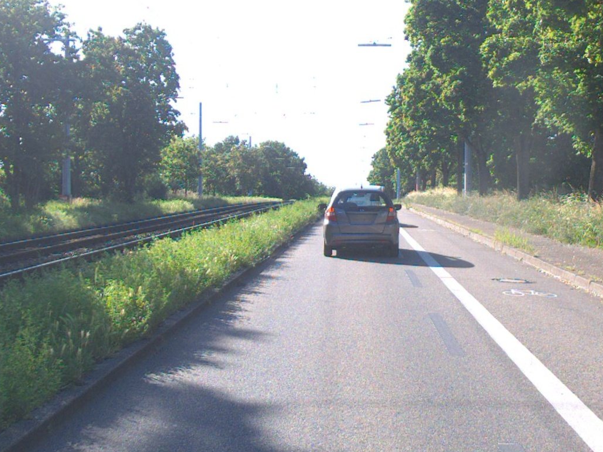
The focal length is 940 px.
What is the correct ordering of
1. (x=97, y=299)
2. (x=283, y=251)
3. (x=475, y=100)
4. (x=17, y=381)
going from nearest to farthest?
(x=17, y=381), (x=97, y=299), (x=283, y=251), (x=475, y=100)

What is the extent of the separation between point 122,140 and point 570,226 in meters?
53.2

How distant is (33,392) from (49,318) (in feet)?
5.21

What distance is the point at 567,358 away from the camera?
333 inches

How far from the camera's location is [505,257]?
20.6m

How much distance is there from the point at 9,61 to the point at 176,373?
45.2 metres

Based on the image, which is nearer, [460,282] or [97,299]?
[97,299]

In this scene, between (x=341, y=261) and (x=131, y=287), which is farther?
(x=341, y=261)

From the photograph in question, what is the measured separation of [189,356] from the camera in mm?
8504

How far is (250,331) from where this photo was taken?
32.5 feet

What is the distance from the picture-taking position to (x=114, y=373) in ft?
24.1

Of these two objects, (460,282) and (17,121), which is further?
(17,121)

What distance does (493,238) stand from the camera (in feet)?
83.7

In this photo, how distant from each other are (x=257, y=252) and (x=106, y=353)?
870 centimetres

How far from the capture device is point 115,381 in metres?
7.31

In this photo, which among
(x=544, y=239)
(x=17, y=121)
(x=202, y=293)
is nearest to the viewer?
(x=202, y=293)

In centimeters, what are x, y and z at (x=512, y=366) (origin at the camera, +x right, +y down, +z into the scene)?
(181, 115, 805)

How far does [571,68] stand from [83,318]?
71.2 ft

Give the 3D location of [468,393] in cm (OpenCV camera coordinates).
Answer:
(124, 119, 700)

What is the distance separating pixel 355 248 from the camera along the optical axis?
20.1 meters

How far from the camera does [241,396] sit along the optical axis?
22.8ft

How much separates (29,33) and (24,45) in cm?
157

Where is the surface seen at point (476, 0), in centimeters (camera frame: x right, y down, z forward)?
(694, -855, 3680)
